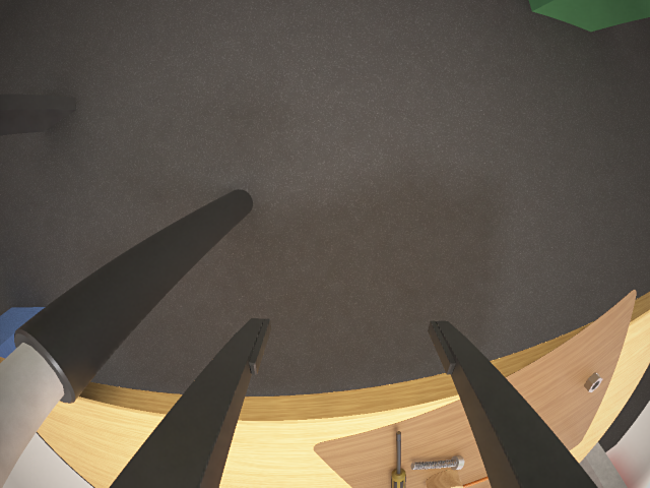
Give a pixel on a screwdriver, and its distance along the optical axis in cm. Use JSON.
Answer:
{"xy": [399, 473], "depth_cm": 19.8}

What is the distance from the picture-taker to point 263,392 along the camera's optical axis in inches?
45.36

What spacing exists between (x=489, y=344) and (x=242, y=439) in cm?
122.9

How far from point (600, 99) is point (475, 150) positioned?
784 millimetres

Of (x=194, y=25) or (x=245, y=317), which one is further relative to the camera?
(x=245, y=317)

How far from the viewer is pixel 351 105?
77.7 cm

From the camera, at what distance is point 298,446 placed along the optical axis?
19.2cm

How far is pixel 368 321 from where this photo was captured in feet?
3.345

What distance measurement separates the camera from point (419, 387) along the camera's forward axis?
0.632 feet

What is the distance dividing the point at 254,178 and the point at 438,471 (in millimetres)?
842

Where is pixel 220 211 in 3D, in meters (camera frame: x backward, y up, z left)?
(-0.620, 0.073, 0.238)

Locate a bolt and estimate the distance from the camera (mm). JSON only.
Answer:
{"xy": [453, 462], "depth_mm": 199}

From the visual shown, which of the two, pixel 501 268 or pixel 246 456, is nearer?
pixel 246 456

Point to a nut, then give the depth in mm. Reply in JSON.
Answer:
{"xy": [593, 382], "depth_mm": 175}

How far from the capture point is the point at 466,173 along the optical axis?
84.1cm

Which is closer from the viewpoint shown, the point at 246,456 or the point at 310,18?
the point at 246,456

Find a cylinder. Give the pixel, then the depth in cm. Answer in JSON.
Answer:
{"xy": [445, 480], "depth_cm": 20.7}

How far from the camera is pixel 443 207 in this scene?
88.0 centimetres

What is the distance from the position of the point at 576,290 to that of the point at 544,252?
1.251 ft

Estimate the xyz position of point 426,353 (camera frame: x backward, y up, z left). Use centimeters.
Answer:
(-107.9, -45.5, -42.1)

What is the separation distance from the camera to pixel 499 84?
73.5cm
